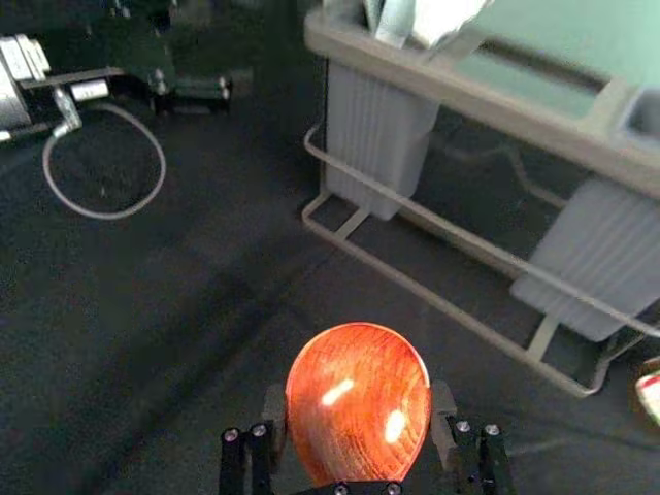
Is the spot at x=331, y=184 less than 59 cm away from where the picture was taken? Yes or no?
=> Yes
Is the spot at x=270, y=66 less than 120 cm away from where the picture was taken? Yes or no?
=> Yes
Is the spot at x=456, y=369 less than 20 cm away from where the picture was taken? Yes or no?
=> No
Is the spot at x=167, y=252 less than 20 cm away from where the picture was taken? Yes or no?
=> No
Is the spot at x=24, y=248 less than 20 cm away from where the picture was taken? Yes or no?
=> No
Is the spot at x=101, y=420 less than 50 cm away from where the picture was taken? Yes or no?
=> Yes
